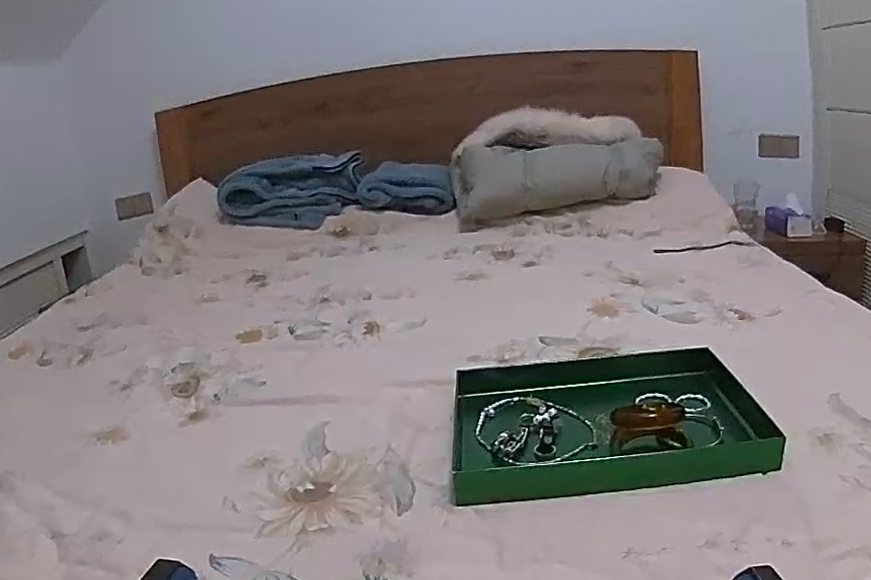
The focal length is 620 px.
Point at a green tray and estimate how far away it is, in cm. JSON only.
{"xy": [597, 386], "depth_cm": 70.2}
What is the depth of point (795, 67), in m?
1.759
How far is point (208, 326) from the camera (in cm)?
105.8
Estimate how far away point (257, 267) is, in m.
1.474
